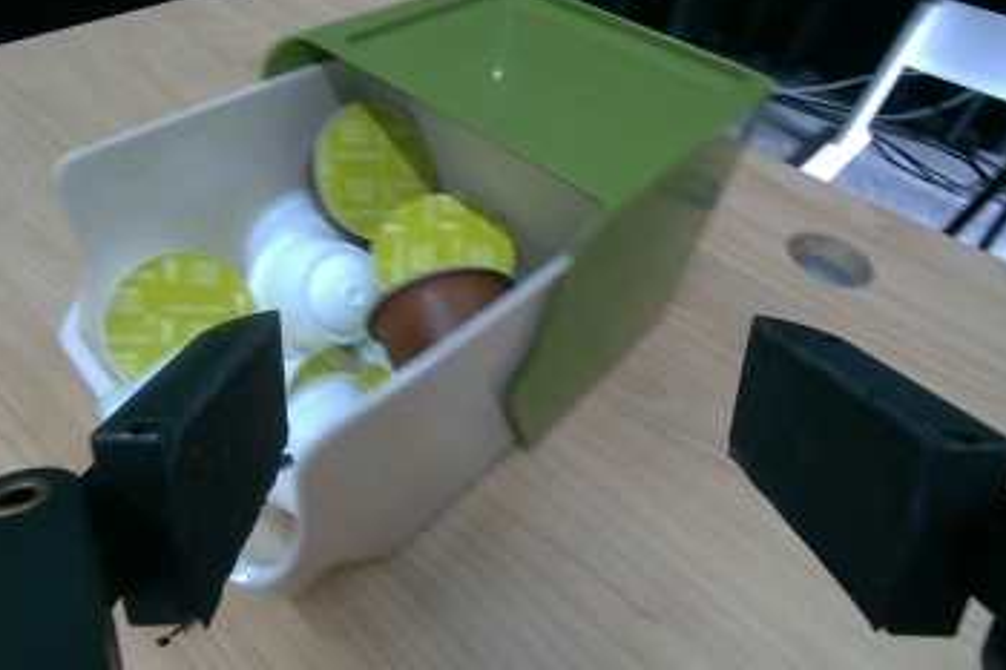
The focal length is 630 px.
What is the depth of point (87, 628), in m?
0.046
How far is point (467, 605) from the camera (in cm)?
22.3
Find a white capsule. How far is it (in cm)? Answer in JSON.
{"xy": [314, 288], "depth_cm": 22.2}
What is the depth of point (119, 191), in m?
0.211
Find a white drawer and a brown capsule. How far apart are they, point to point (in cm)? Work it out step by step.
White drawer: at (415, 455), depth ≈ 18.2 cm
Brown capsule: at (438, 306), depth ≈ 19.0 cm
Gap across the image ≈ 4.4 cm
Depth gap = 19.0 - 18.2 = 0.8 cm
Straight-line distance = sqrt(gap across the image^2 + depth gap^2) = sqrt(4.4^2 + 0.8^2) = 4.5 cm
